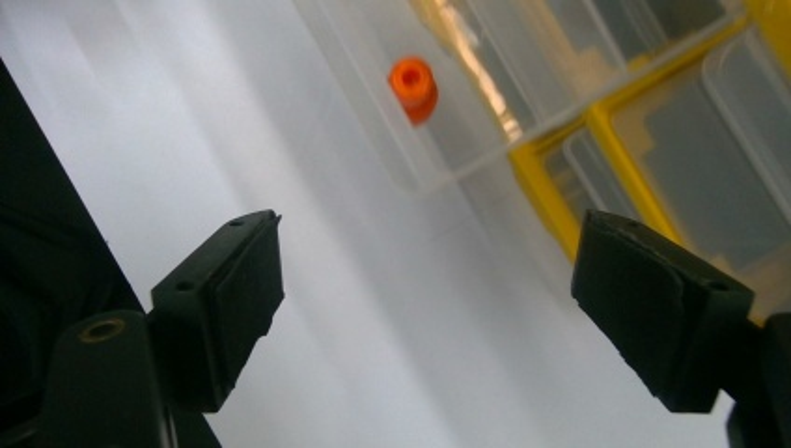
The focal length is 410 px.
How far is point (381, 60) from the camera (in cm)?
32.0
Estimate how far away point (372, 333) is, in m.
0.309
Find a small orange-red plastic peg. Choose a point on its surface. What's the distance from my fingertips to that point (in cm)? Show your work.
Where the fingertips would meet: pixel (426, 247), depth ≈ 11.2 cm
Small orange-red plastic peg: pixel (413, 84), depth ≈ 27.7 cm
Ahead = object depth − fingertip depth = 27.7 − 11.2 = 16.5 cm
Right of the fingertips ≈ 0.4 cm
Down from the fingertips ≈ -10.1 cm
Distance = √(ahead² + right² + down²) = √(16.5² + 0.4² + (-10.1)²) = 19.3 cm
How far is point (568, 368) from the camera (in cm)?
31.0
